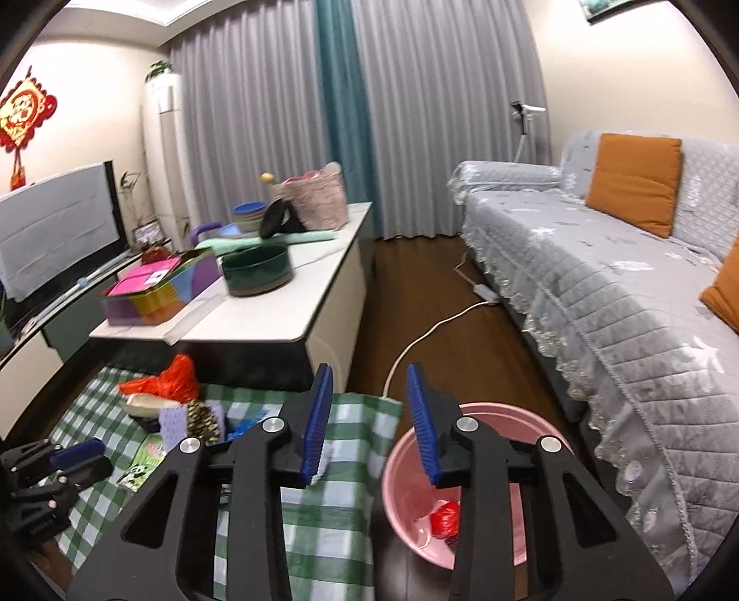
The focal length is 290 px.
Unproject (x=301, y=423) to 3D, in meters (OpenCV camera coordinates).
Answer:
(-0.021, 0.037, 0.081)

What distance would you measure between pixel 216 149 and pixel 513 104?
2.33 metres

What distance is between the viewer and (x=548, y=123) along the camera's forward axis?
153.4 centimetres

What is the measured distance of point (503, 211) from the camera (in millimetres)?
936

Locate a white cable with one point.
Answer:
(430, 331)

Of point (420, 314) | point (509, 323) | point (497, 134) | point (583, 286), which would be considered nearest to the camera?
point (583, 286)

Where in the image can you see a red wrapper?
(446, 518)

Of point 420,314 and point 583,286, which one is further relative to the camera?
point 420,314

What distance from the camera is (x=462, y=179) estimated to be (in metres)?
1.45

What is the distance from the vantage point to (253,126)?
178.8 centimetres

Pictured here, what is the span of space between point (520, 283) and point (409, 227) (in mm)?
1452

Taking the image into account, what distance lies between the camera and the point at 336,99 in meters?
1.62

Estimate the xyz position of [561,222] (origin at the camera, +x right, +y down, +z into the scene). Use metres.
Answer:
(0.625, -0.264, 0.740)

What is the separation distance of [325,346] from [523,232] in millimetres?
683

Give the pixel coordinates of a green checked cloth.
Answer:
[333,509]

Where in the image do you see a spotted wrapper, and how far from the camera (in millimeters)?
[203, 419], 288 millimeters

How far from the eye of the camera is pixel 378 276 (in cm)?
157.3

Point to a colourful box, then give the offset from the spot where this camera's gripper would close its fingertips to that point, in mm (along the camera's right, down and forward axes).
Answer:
[157, 291], offset (-386, -58, 283)

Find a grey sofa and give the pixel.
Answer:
(624, 287)

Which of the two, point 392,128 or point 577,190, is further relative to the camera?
point 392,128

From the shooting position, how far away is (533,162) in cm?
164.2

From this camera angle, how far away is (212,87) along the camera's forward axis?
62.32 inches

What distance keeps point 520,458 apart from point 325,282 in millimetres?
461
